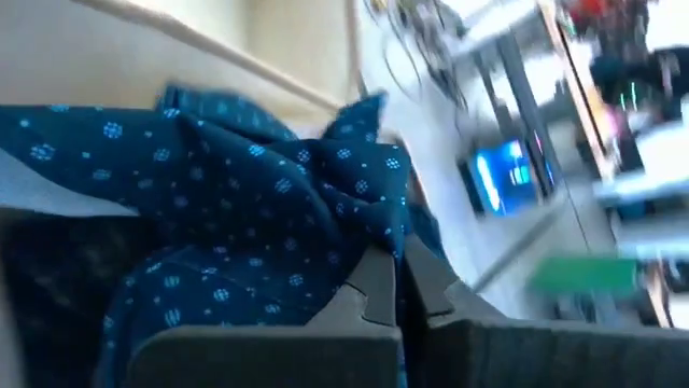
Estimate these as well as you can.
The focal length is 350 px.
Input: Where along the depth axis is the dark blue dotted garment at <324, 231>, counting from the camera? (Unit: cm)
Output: About 11.6 cm from the camera.
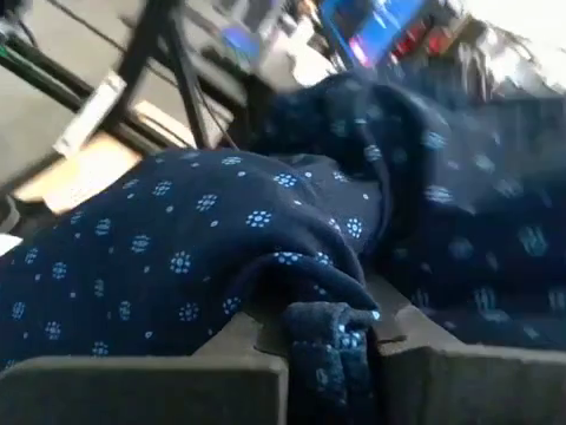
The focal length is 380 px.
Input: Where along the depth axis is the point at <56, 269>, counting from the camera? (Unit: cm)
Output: About 11.2 cm from the camera.
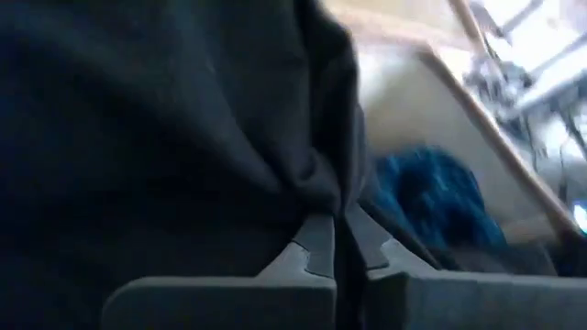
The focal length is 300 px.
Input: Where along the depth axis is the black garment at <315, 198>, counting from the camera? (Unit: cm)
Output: About 9.6 cm from the camera.
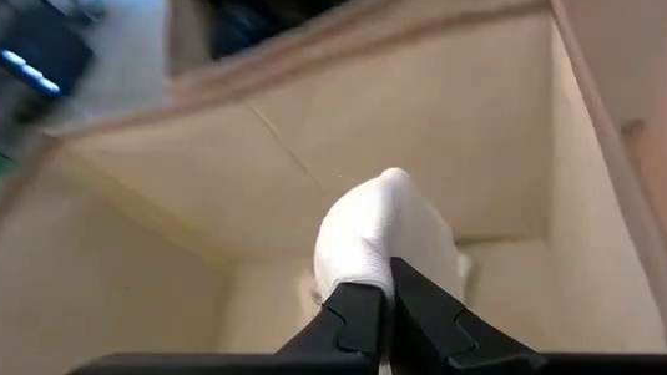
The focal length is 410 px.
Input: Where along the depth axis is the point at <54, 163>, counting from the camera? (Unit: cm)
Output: About 25.2 cm from the camera.
